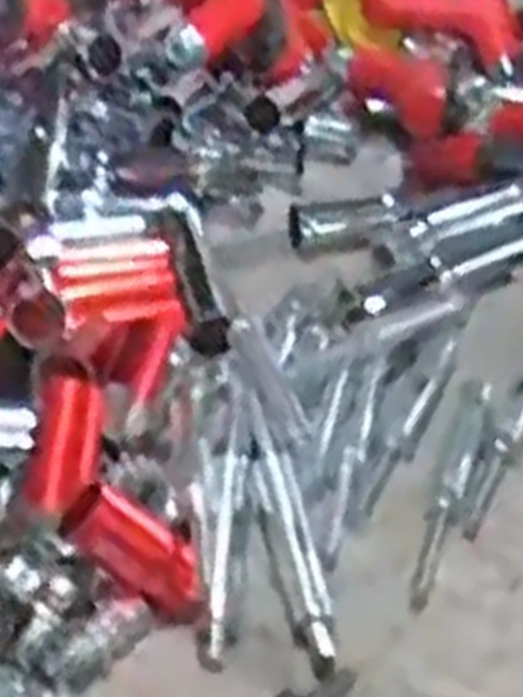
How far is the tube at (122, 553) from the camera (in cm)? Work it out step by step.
Endpoints: (76, 501), (202, 606)
Physical size ≈ 6.8 cm
Size in pixels = √((202 - 76)² + (606 - 501)²) = 164 px
Focal length ≈ 1310 px
Depth = focal length × physical size / size in pixels = 1310 × 6.8 / 164 = 54.3 cm
